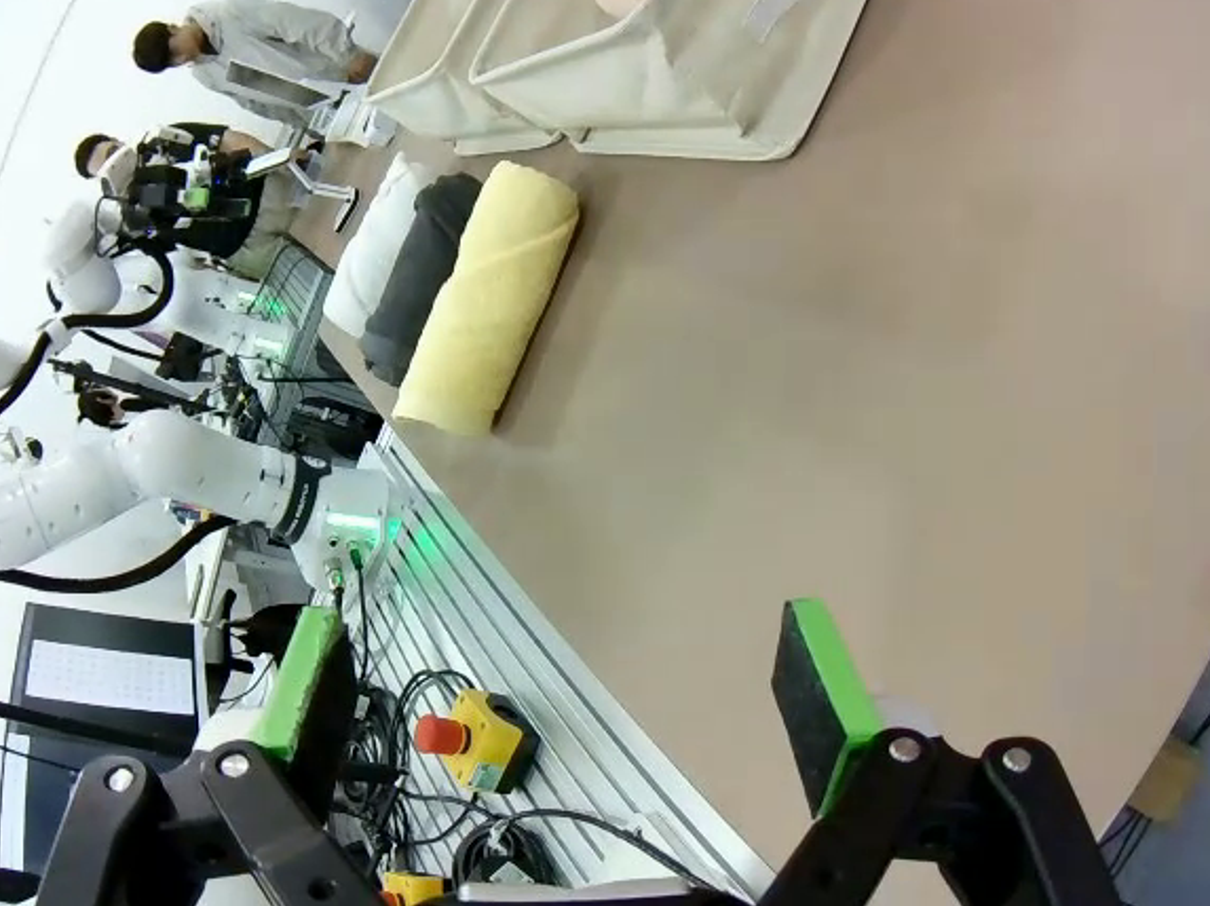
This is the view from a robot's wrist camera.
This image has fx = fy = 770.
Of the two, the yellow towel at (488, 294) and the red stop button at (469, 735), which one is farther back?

The red stop button.

